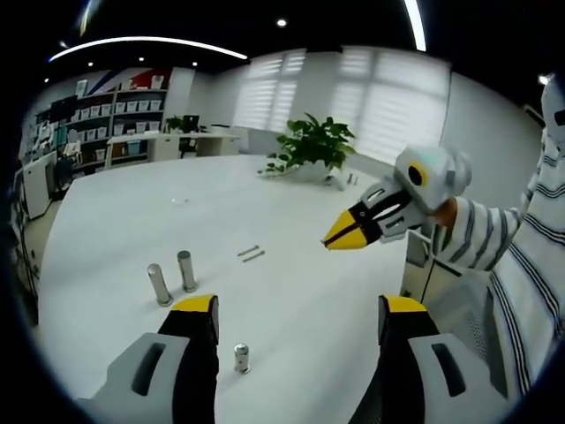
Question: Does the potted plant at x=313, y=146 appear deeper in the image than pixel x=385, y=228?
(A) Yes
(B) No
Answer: A

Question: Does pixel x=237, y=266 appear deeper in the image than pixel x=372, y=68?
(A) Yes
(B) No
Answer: B

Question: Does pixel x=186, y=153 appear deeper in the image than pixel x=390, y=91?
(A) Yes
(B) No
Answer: A

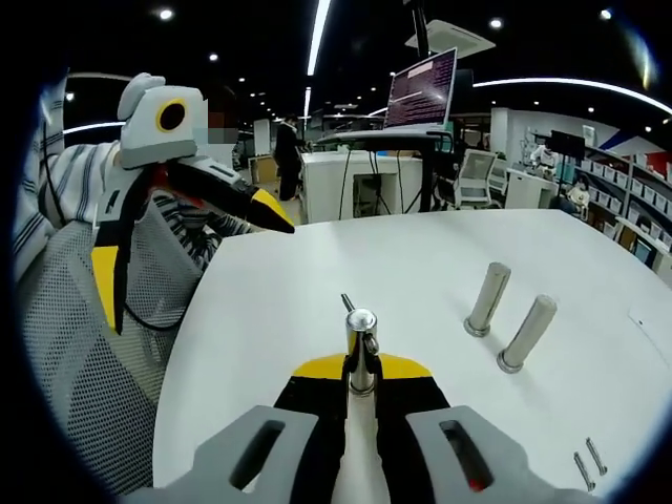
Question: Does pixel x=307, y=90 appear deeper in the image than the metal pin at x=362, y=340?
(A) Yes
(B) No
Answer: A

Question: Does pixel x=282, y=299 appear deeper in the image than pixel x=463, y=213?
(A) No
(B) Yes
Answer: A

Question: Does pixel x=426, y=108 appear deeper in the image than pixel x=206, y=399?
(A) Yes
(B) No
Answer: A

